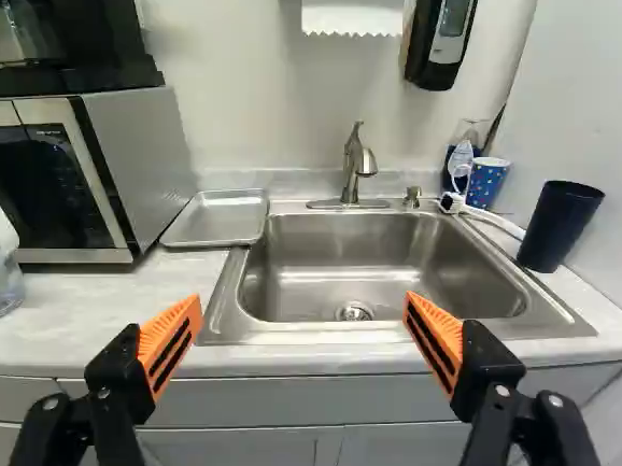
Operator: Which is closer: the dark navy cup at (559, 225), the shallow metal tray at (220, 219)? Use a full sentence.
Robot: Of the dark navy cup at (559, 225) and the shallow metal tray at (220, 219), nearest the camera position is the dark navy cup.
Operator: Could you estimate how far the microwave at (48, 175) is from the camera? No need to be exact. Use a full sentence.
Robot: From the viewpoint of this photo, the microwave at (48, 175) is 41 cm away.
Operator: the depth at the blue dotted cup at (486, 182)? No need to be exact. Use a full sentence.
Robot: The z-distance from the camera to the blue dotted cup at (486, 182) is 69 cm.
